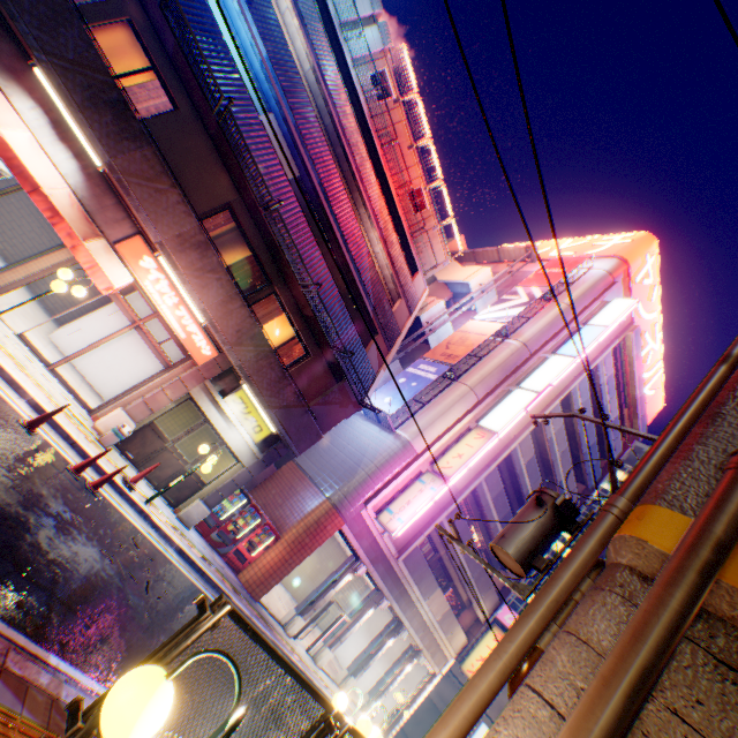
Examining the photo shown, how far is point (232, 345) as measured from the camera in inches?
446

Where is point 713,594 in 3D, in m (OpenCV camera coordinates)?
(2.04, 1.33, 2.18)

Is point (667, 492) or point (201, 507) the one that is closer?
point (667, 492)

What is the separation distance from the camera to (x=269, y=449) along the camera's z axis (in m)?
13.8

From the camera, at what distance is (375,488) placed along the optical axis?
54.7ft

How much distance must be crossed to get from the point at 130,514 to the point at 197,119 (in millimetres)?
11275

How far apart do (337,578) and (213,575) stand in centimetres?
683

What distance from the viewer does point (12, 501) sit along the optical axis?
5.83 meters

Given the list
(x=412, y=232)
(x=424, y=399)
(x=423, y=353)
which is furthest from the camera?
(x=423, y=353)

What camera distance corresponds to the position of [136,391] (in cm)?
1152

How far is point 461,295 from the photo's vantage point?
2650cm

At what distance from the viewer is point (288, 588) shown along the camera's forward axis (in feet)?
79.8

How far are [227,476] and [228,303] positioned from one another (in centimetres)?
620

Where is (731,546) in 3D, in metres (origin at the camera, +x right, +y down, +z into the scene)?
(2.12, 1.04, 2.16)

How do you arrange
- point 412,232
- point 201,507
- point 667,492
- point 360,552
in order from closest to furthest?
1. point 667,492
2. point 201,507
3. point 360,552
4. point 412,232

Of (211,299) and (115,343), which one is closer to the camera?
(211,299)

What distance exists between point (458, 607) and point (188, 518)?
20.3 metres

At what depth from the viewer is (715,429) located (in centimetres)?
298

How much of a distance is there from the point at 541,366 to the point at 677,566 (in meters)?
20.6

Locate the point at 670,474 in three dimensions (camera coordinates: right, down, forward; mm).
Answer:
(2324, 813, 2844)

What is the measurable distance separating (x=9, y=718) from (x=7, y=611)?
57.6 inches

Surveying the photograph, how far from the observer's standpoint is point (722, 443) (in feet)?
9.36

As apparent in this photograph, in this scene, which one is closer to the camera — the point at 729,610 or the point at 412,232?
the point at 729,610
